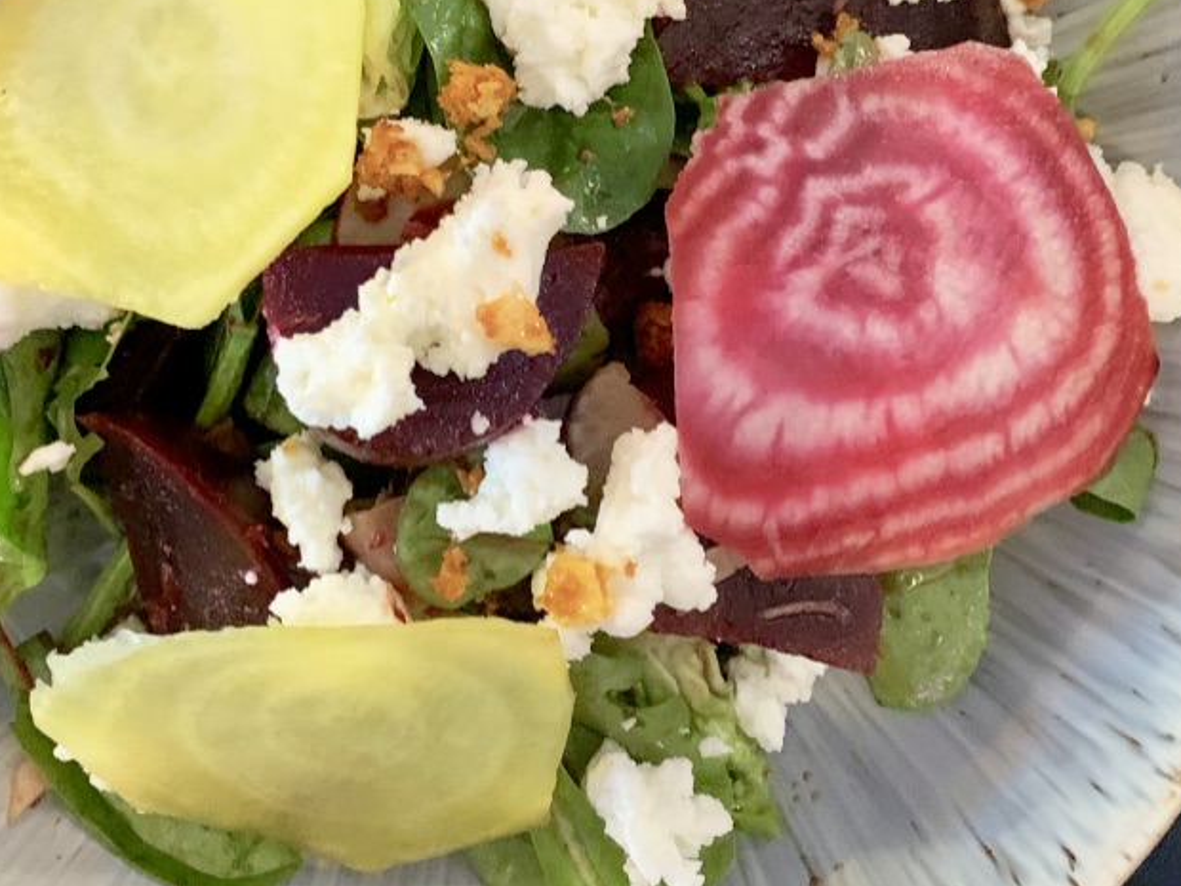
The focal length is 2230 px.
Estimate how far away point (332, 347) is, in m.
0.267
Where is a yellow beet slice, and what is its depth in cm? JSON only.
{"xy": [324, 730], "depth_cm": 27.2}
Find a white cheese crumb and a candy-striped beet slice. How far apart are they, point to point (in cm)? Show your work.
White cheese crumb: pixel (427, 307), depth ≈ 26.7 cm
Candy-striped beet slice: pixel (900, 315), depth ≈ 28.2 cm
Offset in the image plane ≈ 5.9 cm
Depth offset = 28.2 - 26.7 = 1.5 cm
Distance = sqrt(offset in the image plane^2 + depth offset^2) = sqrt(5.9^2 + 1.5^2) = 6.1 cm
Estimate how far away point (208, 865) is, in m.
0.287
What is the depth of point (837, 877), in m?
0.293
